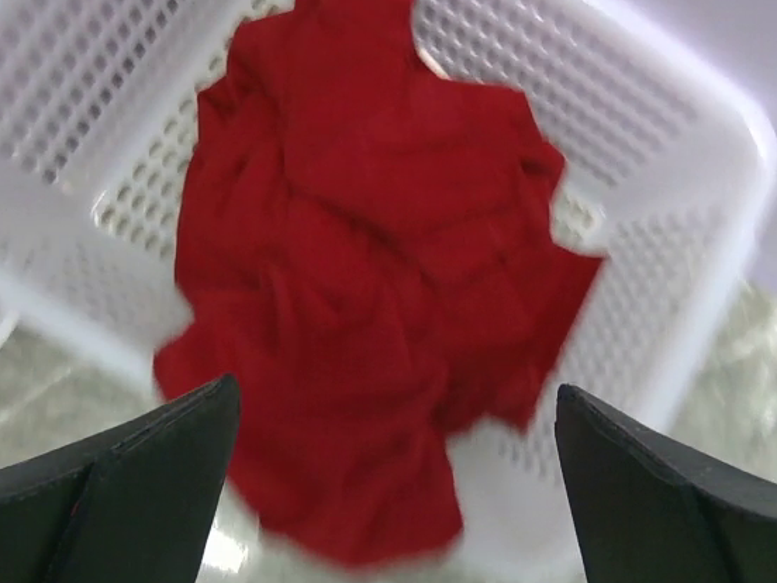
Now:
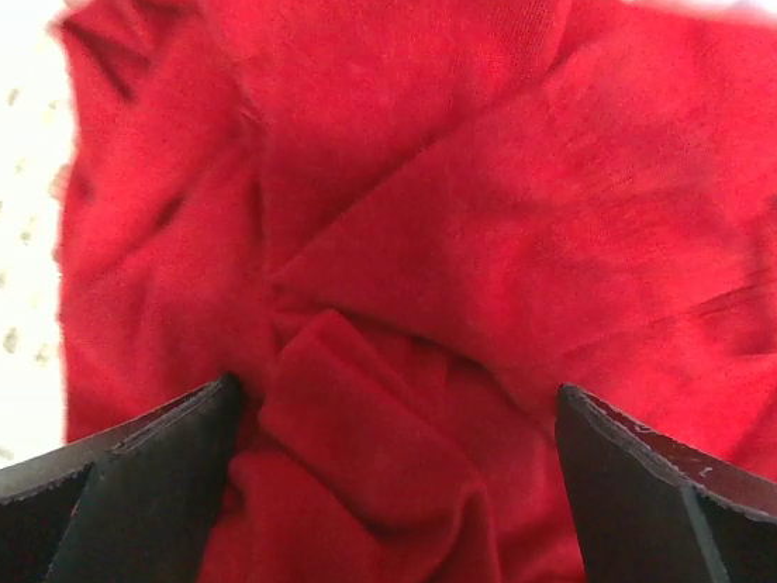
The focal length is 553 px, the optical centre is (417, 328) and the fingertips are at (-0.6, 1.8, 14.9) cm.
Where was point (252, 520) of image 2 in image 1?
[275, 290]
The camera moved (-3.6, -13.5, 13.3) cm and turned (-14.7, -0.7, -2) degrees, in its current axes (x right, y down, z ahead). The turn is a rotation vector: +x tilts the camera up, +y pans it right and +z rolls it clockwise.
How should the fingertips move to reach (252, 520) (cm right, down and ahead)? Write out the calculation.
Same point in image 1: (275, 290)
Lens distortion: small
Corrected for the turn = (275, 290) rotated by (14.7, 0.7, 2) degrees = (279, 137)
Shift in y = 137 - 520 = -383 px
Pixels from centre = 137 - 328 = -191 px
Depth = (focal length × move down - pixels from centre × move ahead) / shift = (553 × (-13.5) - (-191) × 13.3) / (-383) = (-7465.5 - (-2540.3)) / (-383) = -4925.2 / (-383) = 12.9 cm
Right of the camera = (x - centre x) × depth / focal length = (252 - 417) × 12.9 / 553 = -3.8 cm
Down from the camera = (y - centre y) × depth / focal length = (520 - 328) × 12.9 / 553 = 4.5 cm
Offset = (right, down, depth) - fingertips = (-3.8, 4.5, 12.9) - (-0.6, 1.8, 14.9) = (-3.2, 2.7, -2.0) cm
Between the fingers? maybe
